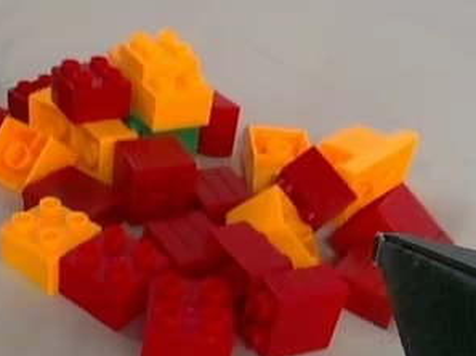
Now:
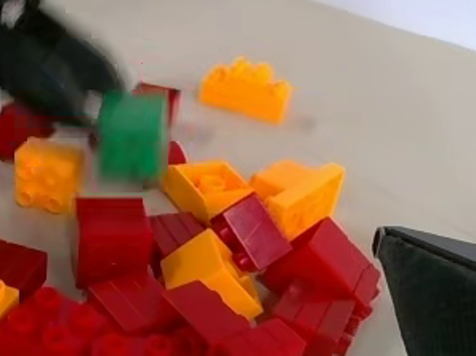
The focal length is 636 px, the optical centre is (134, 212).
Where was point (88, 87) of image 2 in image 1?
moved
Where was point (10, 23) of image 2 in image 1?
moved
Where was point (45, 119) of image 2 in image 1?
moved
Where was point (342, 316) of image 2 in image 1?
hidden
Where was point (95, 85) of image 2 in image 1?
moved
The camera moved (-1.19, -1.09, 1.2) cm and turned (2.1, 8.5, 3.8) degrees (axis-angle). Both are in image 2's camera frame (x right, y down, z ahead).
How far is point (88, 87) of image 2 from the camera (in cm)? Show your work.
In image 1: it moved, so can't triangulate
Estimated depth ≈ 30.5 cm
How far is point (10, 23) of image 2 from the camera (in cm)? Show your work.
In image 1: it moved, so can't triangulate
Estimated depth ≈ 31.1 cm
